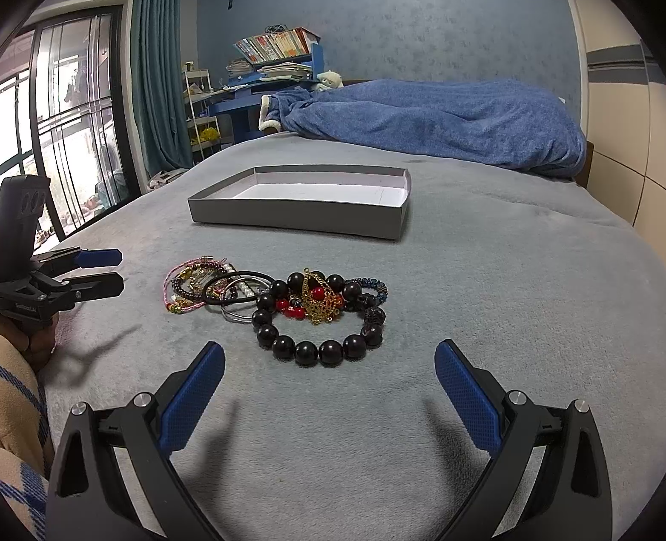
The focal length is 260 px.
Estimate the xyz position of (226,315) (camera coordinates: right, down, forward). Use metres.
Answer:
(-0.080, 0.034, 0.184)

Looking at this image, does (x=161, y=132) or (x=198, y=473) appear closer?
(x=198, y=473)

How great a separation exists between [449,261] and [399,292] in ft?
0.242

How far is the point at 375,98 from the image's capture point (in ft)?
3.421

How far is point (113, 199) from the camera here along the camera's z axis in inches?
61.61

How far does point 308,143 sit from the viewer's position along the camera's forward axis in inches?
37.03

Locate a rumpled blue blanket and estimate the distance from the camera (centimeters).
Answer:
(437,117), 82.3 centimeters

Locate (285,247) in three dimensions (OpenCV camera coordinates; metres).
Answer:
(-0.050, -0.024, 0.271)

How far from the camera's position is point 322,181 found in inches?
17.60

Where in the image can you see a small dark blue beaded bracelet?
[375, 287]

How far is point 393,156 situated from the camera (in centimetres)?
72.4

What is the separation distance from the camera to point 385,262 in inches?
9.52

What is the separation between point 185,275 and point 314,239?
0.141 meters

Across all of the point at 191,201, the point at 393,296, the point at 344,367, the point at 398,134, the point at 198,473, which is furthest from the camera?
the point at 398,134

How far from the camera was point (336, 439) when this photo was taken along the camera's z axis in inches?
4.30

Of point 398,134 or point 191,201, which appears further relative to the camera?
point 398,134

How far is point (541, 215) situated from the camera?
35.1 centimetres

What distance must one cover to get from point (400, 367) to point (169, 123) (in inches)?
92.71
